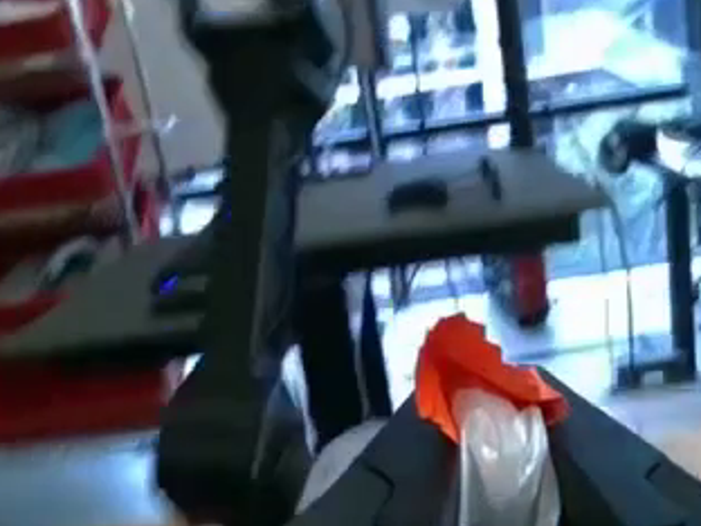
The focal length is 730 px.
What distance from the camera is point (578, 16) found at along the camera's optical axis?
3386 millimetres

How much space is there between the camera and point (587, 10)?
3.38m

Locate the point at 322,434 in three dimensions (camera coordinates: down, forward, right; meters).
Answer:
(0.220, 0.938, -0.033)

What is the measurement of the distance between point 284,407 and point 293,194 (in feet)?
0.43

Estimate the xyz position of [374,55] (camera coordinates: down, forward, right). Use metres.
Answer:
(-0.217, 0.765, 0.027)

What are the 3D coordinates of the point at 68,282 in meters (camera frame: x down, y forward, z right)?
(0.054, 2.120, -0.780)

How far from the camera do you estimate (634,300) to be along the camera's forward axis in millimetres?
3075

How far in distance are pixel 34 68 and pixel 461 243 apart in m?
1.49

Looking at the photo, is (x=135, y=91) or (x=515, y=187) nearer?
(x=515, y=187)

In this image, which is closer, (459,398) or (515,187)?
(459,398)

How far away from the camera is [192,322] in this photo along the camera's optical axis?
902mm

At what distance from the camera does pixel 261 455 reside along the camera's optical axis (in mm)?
390

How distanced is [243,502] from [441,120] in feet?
10.18

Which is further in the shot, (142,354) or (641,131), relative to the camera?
(641,131)

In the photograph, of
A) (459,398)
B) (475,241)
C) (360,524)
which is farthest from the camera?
(475,241)

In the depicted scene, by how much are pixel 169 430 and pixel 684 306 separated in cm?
238.4

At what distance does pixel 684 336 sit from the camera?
95.95 inches

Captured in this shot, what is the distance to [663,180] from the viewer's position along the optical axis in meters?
2.22

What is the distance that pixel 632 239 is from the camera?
312.1 cm

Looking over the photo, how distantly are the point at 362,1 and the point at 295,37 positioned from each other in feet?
1.11

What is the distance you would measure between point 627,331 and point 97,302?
7.593ft

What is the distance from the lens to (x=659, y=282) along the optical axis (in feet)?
10.17

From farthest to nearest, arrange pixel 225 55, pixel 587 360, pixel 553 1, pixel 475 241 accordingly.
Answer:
pixel 553 1 → pixel 587 360 → pixel 475 241 → pixel 225 55
